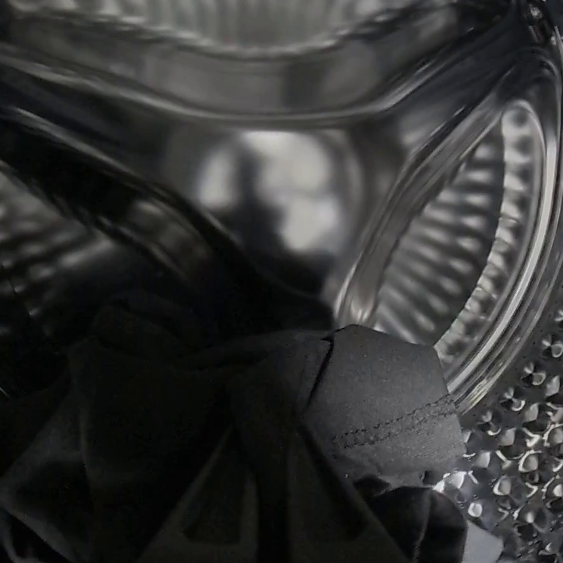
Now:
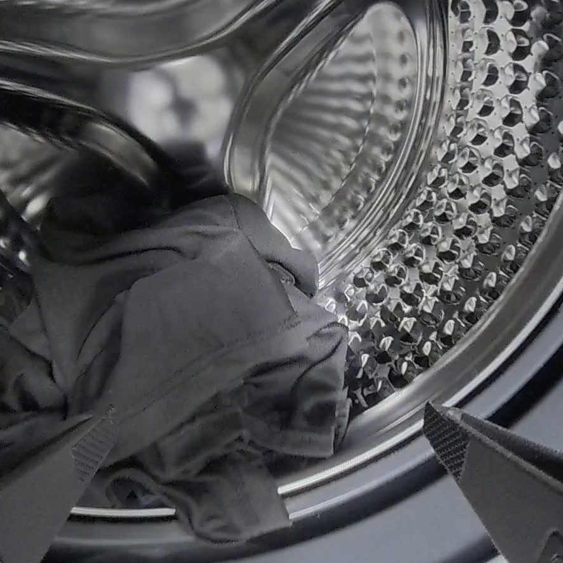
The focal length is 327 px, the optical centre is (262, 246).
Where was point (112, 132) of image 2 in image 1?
[169, 220]
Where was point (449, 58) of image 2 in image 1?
out of view
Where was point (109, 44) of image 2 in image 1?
[184, 96]
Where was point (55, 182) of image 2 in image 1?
[74, 277]
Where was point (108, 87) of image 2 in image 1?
[175, 155]
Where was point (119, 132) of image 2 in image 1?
[181, 222]
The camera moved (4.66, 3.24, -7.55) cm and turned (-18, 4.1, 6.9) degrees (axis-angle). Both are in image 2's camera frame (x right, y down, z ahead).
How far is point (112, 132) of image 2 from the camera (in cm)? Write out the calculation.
In image 1: (169, 220)
Lens distortion: too large to triangulate
Depth ≈ 21.8 cm
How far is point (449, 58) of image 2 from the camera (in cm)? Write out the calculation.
In image 1: out of view, so can't triangulate
Depth ≈ 23.5 cm
